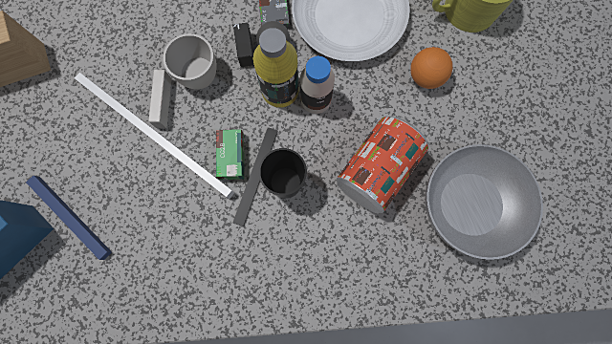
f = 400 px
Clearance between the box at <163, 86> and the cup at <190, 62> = 7 millimeters
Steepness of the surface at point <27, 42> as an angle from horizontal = 90 degrees
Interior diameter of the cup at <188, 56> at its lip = 61 millimeters
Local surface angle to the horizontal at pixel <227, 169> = 0 degrees
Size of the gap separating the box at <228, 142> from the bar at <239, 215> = 6 millimeters
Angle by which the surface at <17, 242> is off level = 90 degrees
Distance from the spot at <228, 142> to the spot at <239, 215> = 100 millimeters
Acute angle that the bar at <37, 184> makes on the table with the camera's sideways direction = 43 degrees
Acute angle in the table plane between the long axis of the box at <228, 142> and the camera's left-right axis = 88 degrees
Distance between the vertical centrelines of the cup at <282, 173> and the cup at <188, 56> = 208 millimeters
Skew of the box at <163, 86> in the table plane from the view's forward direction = 1 degree
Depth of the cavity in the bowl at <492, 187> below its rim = 41 millimeters
